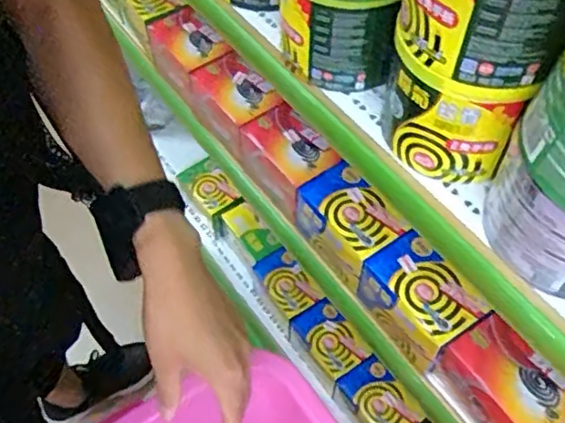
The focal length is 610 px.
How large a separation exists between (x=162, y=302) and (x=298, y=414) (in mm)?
190

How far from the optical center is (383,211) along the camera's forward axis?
0.78 metres

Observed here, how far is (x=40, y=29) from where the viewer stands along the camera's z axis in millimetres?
397

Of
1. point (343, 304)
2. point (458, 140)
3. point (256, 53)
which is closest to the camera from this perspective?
point (458, 140)

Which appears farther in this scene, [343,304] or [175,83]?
[175,83]

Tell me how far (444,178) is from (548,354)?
0.17 m

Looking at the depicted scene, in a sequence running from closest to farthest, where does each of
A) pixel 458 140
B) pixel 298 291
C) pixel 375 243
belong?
pixel 458 140 → pixel 375 243 → pixel 298 291

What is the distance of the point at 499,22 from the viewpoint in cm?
39.5

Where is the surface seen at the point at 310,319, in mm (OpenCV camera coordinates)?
(52, 199, 1128)

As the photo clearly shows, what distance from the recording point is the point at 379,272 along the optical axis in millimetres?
743

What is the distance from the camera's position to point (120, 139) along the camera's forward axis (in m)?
0.44

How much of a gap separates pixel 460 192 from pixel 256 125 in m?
0.40

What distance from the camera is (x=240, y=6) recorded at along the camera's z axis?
0.67 m

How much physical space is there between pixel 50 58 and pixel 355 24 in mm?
259

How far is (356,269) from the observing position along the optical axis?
76.9 cm

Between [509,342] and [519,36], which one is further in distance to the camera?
[509,342]

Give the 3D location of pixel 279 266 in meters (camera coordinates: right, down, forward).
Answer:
(-0.005, 0.107, 1.179)

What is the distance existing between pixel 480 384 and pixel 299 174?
1.108 feet

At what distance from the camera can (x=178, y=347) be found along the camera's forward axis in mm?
440

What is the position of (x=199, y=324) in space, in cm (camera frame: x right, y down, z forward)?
(-5.9, 8.1, 43.6)

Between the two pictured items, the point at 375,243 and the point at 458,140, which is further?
the point at 375,243

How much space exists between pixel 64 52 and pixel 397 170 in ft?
0.95

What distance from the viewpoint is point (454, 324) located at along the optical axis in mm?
699
